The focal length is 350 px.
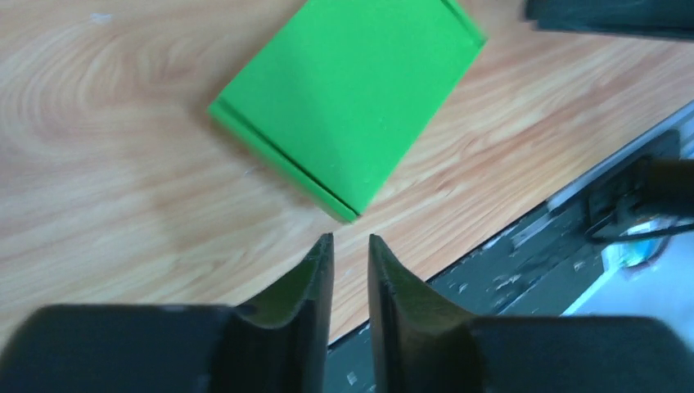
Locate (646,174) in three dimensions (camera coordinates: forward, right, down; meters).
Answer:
(0.356, 0.298, -0.025)

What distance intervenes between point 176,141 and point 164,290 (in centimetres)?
7.1

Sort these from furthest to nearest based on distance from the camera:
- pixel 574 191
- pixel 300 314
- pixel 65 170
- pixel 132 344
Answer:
1. pixel 574 191
2. pixel 65 170
3. pixel 300 314
4. pixel 132 344

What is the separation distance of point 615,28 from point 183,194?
215 millimetres

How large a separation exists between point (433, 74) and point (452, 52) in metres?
0.02

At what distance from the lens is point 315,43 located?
0.16 metres

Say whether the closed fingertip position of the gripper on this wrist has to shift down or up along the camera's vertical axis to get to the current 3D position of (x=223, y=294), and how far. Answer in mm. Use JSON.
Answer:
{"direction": "down", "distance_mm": 32}

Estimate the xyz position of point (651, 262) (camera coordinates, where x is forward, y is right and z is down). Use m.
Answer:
(0.418, 0.356, 0.075)

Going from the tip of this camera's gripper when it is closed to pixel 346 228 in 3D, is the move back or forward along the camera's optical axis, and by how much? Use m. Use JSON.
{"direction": "forward", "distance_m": 0.065}

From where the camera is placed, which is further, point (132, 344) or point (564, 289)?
point (564, 289)

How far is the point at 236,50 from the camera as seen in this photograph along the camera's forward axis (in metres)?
0.17

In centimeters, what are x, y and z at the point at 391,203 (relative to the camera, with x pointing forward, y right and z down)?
(22.9, 2.5, 0.2)

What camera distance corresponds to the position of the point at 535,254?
1.020 feet

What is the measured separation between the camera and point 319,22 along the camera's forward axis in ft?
0.53

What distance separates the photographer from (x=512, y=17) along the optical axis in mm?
264

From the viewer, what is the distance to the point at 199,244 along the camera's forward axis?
6.83 inches

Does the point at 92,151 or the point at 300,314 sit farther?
the point at 92,151

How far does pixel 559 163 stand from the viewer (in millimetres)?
317

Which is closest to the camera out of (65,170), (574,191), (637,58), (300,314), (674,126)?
(300,314)

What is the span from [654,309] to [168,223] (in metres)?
0.57

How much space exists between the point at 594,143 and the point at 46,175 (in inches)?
16.29

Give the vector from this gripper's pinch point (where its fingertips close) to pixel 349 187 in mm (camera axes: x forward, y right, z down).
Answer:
(18, 0, -23)

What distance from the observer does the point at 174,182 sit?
16.5 centimetres

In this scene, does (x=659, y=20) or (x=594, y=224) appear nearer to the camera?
(x=659, y=20)

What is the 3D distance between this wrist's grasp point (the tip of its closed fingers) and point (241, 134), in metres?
0.07

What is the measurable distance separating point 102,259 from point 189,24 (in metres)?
0.11

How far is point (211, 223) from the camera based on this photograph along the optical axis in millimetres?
175
